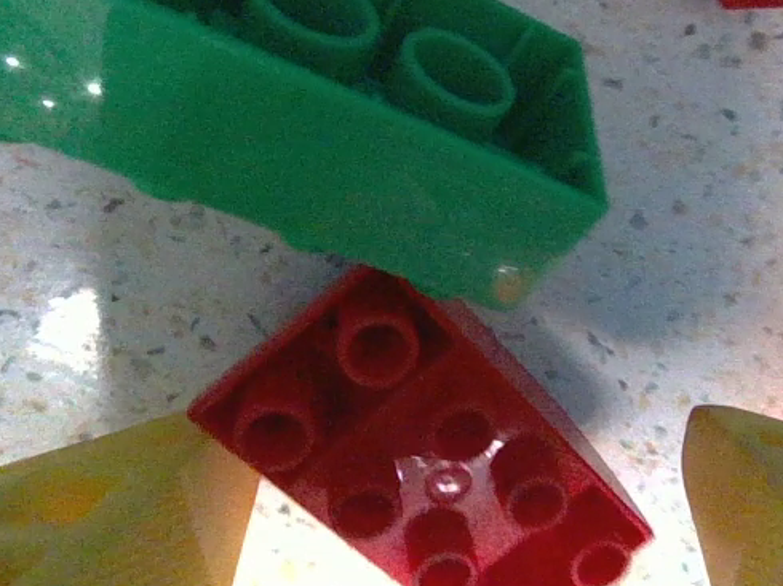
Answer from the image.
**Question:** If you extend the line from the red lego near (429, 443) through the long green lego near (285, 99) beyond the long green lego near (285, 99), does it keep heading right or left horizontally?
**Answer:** Left

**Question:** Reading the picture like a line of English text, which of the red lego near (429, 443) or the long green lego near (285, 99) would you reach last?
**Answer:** The red lego

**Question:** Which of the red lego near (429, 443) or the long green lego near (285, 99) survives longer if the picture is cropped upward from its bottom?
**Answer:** The long green lego

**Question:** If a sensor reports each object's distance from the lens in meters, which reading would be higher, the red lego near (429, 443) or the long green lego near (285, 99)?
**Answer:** The red lego

